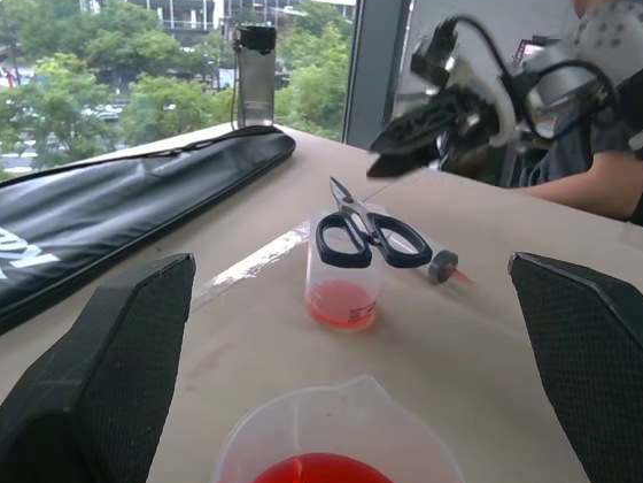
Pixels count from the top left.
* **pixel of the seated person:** x=612, y=182
